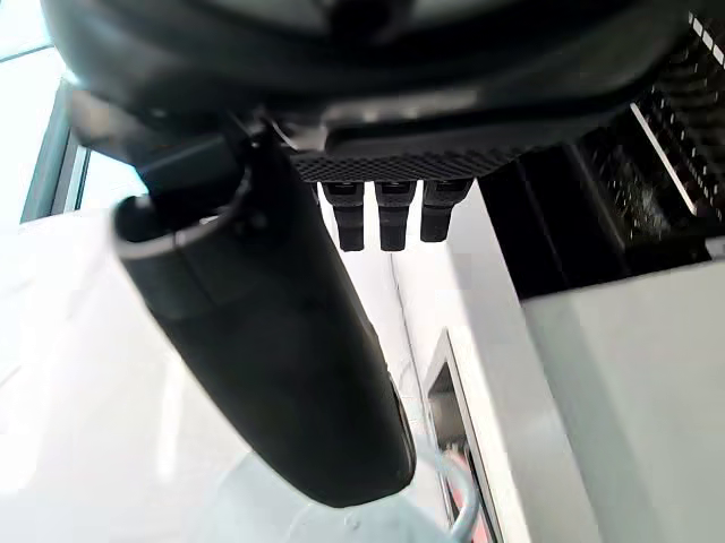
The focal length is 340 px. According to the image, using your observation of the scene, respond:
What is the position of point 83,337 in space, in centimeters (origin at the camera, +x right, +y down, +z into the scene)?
(-49.0, 10.8, 59.4)

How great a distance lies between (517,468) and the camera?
167mm

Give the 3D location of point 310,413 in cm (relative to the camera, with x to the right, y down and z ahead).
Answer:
(-1.0, 2.6, 6.4)

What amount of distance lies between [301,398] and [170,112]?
0.05 metres

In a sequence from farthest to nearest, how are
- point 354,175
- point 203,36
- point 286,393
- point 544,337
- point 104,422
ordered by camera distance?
1. point 104,422
2. point 544,337
3. point 354,175
4. point 286,393
5. point 203,36

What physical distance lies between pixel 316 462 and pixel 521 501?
143 mm

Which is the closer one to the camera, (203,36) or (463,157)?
(203,36)

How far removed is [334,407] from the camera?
0.06 meters

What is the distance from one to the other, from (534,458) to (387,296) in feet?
1.38

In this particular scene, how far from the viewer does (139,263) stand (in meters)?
0.05

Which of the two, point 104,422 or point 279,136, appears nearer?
point 279,136

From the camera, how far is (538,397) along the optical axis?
177 mm

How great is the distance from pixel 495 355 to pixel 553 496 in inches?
2.70

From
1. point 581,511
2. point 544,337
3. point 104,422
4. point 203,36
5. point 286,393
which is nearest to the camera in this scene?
point 203,36

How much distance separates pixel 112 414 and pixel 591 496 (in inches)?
25.42

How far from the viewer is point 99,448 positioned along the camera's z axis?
0.52m

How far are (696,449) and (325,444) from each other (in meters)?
0.24

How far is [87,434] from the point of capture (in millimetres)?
532

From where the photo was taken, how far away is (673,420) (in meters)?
0.20

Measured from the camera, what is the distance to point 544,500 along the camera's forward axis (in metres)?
0.16

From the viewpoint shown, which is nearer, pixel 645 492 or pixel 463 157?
pixel 463 157

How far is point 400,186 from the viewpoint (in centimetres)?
13.3

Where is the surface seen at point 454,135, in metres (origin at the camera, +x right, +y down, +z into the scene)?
(0.014, -0.022, 0.053)
